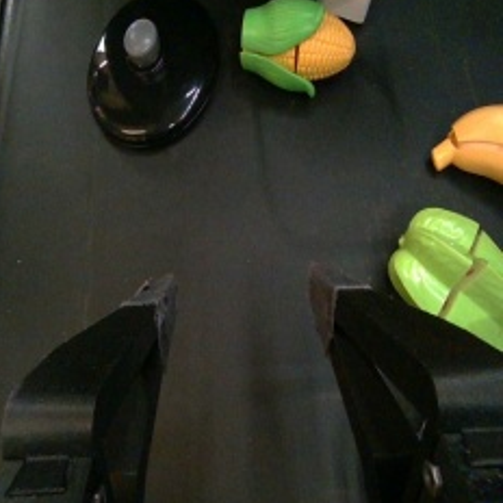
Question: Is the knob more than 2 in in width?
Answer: No.

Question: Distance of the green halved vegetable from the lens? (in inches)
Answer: Roughly 7.1 in.

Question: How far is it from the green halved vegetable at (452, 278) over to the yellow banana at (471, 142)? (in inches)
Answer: Approximately 3.0 in.

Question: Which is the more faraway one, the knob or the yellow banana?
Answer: I think the knob.

